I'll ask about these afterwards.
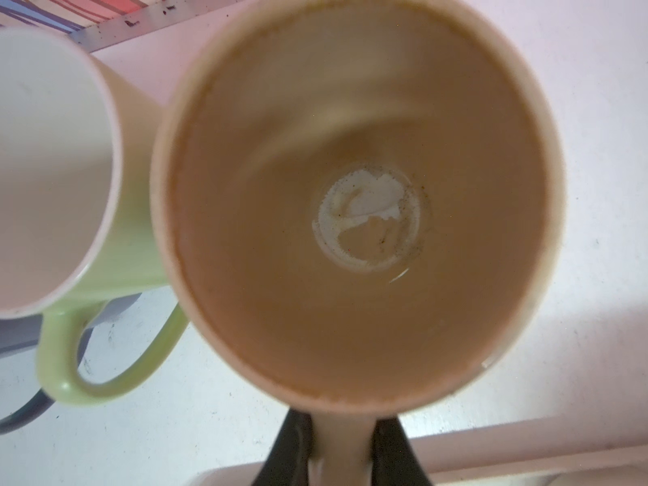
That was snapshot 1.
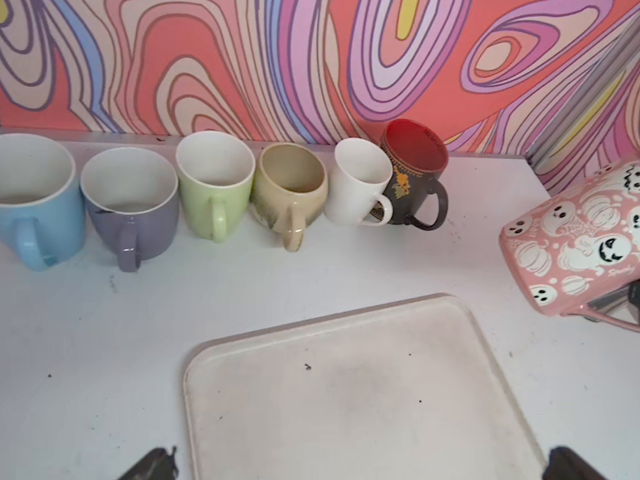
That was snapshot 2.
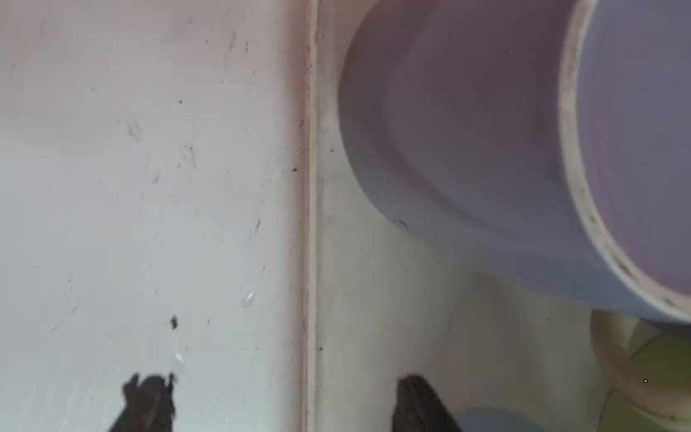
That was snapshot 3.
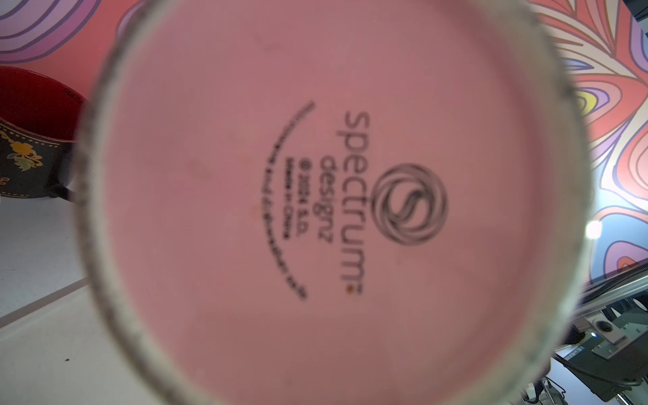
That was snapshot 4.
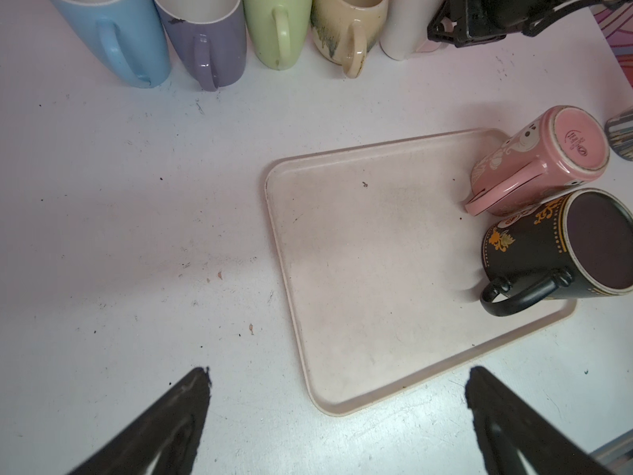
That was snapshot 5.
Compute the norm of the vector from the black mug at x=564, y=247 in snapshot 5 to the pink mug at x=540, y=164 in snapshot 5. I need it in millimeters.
In the real scene, the black mug at x=564, y=247 in snapshot 5 and the pink mug at x=540, y=164 in snapshot 5 are separated by 87 millimetres, point to point.
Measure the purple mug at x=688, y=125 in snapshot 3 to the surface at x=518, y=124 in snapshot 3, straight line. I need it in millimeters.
distance from the purple mug at x=688, y=125 in snapshot 3 to the surface at x=518, y=124 in snapshot 3 is roughly 37 millimetres
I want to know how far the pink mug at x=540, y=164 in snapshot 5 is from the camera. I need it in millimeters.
The picture puts the pink mug at x=540, y=164 in snapshot 5 at a depth of 263 millimetres.
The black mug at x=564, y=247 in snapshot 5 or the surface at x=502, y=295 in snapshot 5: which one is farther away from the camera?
In terms of distance to the camera, between the black mug at x=564, y=247 in snapshot 5 and the surface at x=502, y=295 in snapshot 5 the larger belongs to the surface at x=502, y=295 in snapshot 5.
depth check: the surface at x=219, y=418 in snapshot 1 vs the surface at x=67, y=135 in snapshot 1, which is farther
Out of the surface at x=219, y=418 in snapshot 1 and the surface at x=67, y=135 in snapshot 1, the one further from the camera is the surface at x=219, y=418 in snapshot 1.
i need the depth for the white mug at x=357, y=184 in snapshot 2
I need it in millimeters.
The distance between the lens and the white mug at x=357, y=184 in snapshot 2 is 484 millimetres.
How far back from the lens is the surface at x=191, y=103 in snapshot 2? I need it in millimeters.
The distance between the lens and the surface at x=191, y=103 in snapshot 2 is 581 millimetres.
